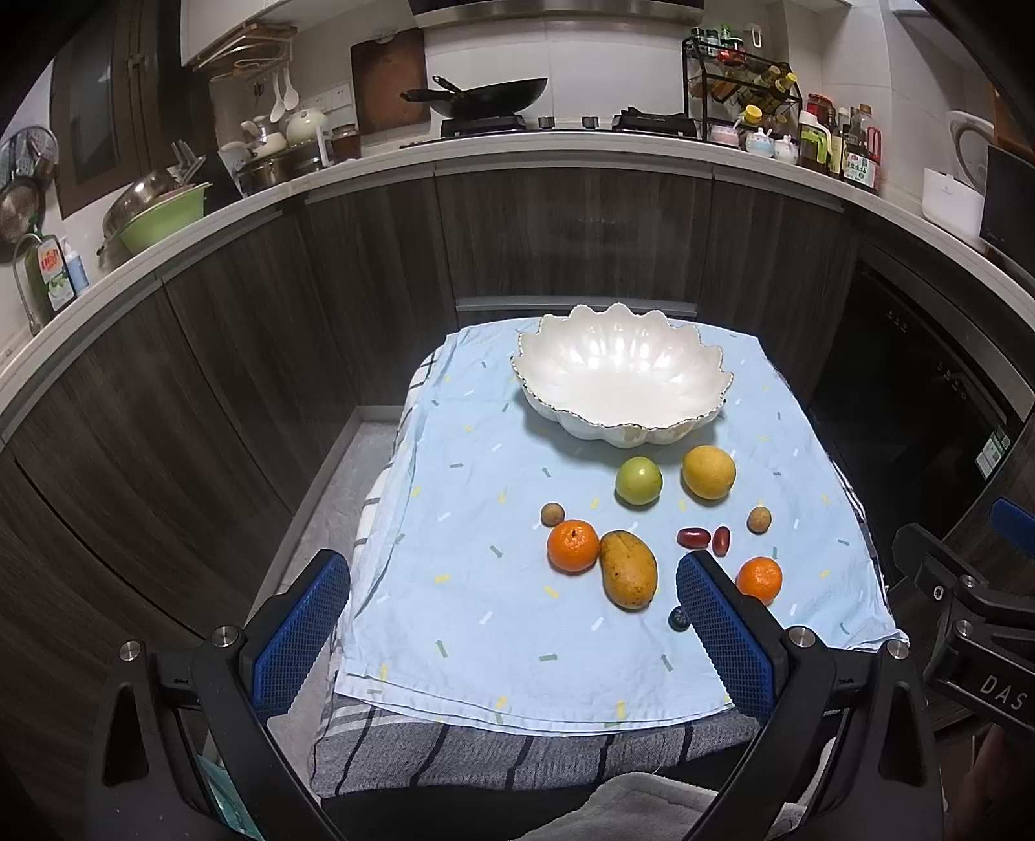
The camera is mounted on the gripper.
closer one? the light blue cloth / the green apple -> light blue cloth
How much is the width of the tangerine located at (x=573, y=544)? Report lengths in inches. -> 1.8
Quick one: depth of the tangerine located at (x=573, y=544)? Report lengths in inches. -> 13.2
